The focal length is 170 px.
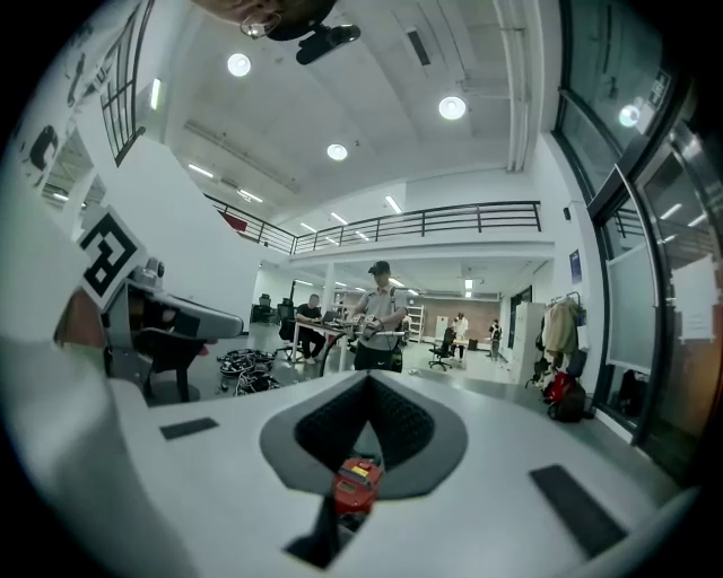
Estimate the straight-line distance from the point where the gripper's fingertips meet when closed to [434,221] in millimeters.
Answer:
4609

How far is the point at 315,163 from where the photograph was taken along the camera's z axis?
5.54 metres

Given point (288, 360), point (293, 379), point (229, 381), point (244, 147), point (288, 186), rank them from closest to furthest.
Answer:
1. point (229, 381)
2. point (293, 379)
3. point (288, 360)
4. point (244, 147)
5. point (288, 186)

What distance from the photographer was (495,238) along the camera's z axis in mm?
2924

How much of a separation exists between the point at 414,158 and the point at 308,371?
603.1 cm

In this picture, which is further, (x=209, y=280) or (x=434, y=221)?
(x=434, y=221)

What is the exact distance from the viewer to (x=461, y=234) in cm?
332.9

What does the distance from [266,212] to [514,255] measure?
11.41 metres

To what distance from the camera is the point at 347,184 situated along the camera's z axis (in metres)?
5.80

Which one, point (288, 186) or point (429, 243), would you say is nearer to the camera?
point (429, 243)

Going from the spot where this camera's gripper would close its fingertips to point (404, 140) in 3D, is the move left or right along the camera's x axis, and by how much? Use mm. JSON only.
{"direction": "right", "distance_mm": 1142}

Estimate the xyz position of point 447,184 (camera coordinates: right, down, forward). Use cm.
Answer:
(223.9, -282.7, 407.0)

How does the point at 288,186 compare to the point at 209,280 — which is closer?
the point at 209,280

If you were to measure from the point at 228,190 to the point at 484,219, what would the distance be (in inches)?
433.24

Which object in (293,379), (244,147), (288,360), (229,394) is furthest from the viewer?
(244,147)

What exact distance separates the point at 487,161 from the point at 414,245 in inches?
123.22

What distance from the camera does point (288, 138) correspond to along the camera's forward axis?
449.2 centimetres

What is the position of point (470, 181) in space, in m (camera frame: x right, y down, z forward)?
(2.759, -2.811, 3.723)

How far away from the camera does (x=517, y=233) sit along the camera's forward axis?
268.7cm

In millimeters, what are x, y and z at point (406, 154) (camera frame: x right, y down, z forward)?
(1196, -4097, 4434)

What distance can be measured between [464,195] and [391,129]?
2894mm

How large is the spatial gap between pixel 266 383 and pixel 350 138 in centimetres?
646.5

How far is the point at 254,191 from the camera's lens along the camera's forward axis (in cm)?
720.6

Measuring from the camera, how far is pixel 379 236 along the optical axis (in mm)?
4843

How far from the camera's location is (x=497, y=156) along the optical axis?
311.2cm

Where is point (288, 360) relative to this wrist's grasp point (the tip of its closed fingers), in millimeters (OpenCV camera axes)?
(-1437, 1321, 2692)

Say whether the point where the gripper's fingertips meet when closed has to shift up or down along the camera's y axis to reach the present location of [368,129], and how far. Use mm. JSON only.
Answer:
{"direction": "up", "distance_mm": 4750}
